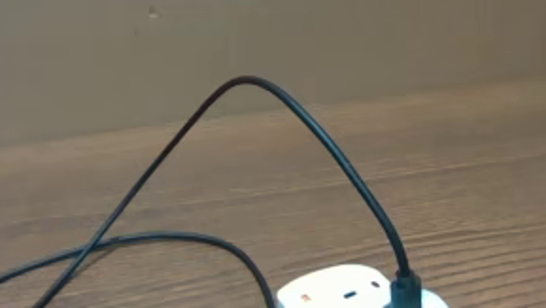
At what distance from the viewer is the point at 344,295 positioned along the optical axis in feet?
1.100

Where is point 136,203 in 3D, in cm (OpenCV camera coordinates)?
(-10.9, 3.9, 49.6)

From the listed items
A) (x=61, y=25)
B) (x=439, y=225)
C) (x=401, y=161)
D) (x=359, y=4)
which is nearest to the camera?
(x=439, y=225)

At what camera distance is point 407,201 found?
1.542 feet

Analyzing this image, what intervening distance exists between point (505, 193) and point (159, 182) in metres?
0.279

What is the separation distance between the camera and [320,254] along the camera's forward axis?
0.420 meters

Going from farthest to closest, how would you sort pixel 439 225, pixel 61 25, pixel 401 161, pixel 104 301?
pixel 61 25
pixel 401 161
pixel 439 225
pixel 104 301

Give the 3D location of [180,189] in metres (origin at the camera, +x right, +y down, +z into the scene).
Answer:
(-0.076, 0.029, 0.509)

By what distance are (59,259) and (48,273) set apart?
1.4 centimetres

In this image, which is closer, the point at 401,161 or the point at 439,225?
the point at 439,225

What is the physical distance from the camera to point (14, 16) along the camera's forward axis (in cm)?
56.6

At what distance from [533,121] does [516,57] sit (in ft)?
0.405

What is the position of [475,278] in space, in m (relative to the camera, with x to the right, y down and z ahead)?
(0.126, 0.078, 0.384)

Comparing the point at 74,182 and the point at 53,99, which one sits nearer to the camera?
the point at 74,182

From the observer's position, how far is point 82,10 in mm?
573

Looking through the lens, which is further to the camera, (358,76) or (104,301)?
(358,76)

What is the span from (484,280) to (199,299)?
0.178 meters

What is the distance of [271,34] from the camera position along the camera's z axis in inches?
24.10

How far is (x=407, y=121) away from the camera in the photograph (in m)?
0.595

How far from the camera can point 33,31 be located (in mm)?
574

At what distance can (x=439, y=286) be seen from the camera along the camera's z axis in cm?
38.1

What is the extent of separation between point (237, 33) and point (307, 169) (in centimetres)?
16.8

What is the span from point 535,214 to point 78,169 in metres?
0.382
